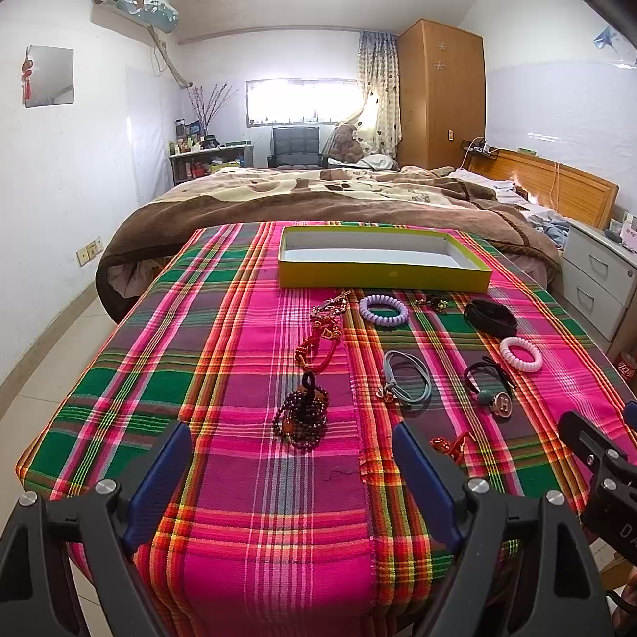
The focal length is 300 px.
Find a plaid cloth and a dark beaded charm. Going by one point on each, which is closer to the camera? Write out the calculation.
Plaid cloth: at (270, 536), depth ≈ 13.5 cm
Dark beaded charm: at (300, 419), depth ≈ 19.2 cm
Comparison: 13.5 < 19.2
Closer to the camera: plaid cloth
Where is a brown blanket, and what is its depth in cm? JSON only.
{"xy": [414, 195], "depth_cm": 113.9}
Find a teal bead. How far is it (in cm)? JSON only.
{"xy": [485, 397], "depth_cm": 19.5}
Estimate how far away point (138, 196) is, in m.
1.872
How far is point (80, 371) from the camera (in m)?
1.020
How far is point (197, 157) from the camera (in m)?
2.380
